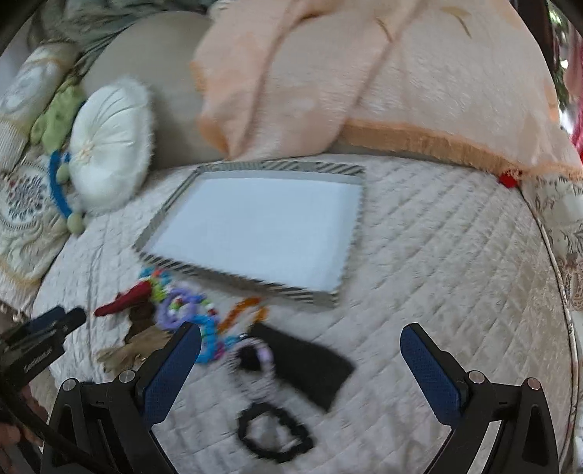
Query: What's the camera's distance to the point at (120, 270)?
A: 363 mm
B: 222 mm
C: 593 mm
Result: A
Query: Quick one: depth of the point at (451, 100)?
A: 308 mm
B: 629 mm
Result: A
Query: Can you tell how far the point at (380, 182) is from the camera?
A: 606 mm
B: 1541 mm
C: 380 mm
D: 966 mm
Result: C
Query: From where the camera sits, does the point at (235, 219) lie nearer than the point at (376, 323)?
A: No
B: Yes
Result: A
